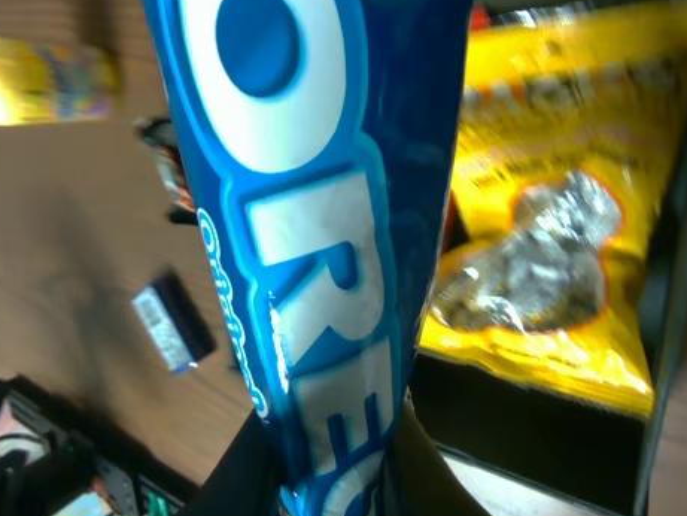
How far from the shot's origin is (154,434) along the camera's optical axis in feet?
1.64

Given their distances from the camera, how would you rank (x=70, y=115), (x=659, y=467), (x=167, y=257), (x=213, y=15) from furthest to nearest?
(x=167, y=257)
(x=70, y=115)
(x=659, y=467)
(x=213, y=15)

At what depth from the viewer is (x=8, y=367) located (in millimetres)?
685

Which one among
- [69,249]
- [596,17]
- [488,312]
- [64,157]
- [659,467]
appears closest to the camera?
[596,17]

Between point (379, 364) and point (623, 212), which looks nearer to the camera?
point (379, 364)

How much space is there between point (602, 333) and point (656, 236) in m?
0.04

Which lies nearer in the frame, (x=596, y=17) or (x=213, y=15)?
(x=213, y=15)

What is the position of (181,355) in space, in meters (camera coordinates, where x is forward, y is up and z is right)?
(0.390, -0.079, -0.132)

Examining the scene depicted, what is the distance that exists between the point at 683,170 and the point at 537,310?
7.6 centimetres

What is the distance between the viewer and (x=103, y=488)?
20.78 inches

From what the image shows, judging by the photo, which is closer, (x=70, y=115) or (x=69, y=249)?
(x=70, y=115)

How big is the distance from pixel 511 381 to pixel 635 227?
0.08 metres

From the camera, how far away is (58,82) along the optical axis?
0.33 meters

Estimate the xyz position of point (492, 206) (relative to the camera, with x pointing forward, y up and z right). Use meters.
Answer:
(0.205, 0.022, 0.063)

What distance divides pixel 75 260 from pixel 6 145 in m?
0.15

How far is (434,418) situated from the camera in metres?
0.23

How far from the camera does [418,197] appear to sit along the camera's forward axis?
0.06 m

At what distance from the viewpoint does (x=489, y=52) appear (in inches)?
7.54

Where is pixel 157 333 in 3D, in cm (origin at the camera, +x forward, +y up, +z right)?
(39.9, -6.3, -15.5)

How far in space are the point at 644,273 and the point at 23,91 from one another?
37.1 centimetres

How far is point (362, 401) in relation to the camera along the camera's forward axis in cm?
6.7

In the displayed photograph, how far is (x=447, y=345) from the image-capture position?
22.9 cm

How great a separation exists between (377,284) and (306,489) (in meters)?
0.03
